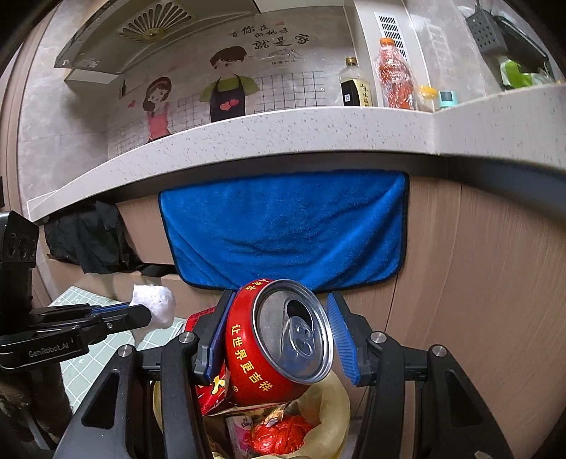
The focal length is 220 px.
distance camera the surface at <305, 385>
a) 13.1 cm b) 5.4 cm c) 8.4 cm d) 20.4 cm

c

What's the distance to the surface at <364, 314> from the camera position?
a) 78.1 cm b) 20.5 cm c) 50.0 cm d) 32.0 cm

d

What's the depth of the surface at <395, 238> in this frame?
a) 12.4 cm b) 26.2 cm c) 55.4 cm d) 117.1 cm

b

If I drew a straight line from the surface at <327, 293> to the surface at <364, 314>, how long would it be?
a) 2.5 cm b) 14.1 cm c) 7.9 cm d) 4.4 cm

c

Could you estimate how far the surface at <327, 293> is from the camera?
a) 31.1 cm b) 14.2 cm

a

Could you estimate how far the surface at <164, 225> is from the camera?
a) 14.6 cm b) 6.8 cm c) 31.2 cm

c

